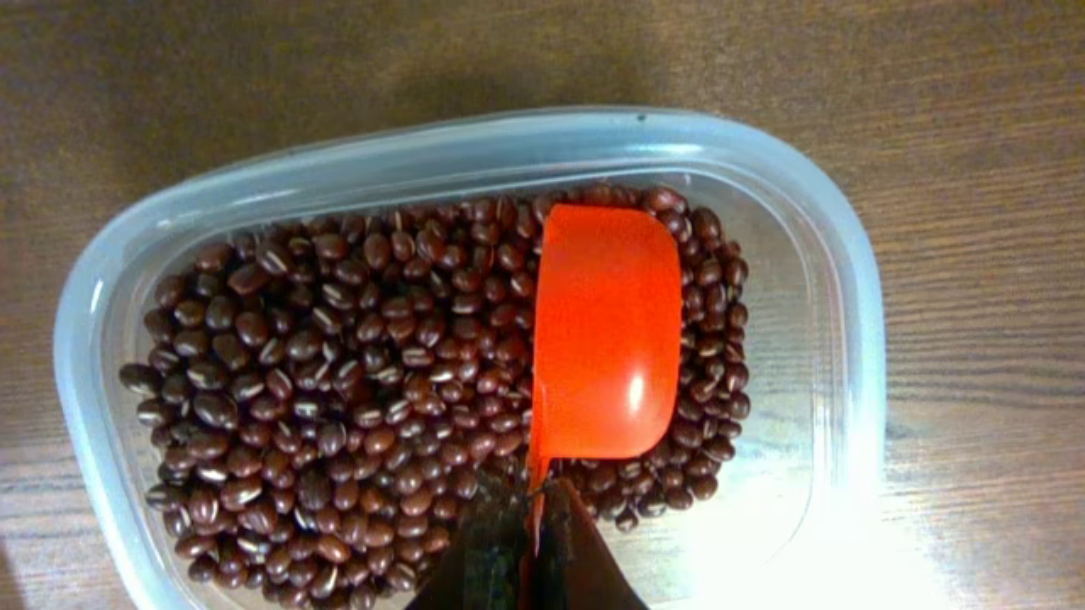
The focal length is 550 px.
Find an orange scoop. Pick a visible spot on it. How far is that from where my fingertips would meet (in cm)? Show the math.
Where the fingertips would meet: at (536, 505), depth ≈ 9.5 cm
Orange scoop: at (607, 307), depth ≈ 10.8 cm
Ahead = object depth - fingertip depth = 10.8 - 9.5 = 1.3 cm
Right of the fingertips ≈ 1.4 cm
Down from the fingertips ≈ -3.4 cm
Total distance = √(ahead² + right² + down²) = √(1.3² + 1.4² + (-3.4)²) = 3.9 cm
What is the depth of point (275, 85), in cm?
16.6
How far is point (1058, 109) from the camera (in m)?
0.163
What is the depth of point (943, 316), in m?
0.177
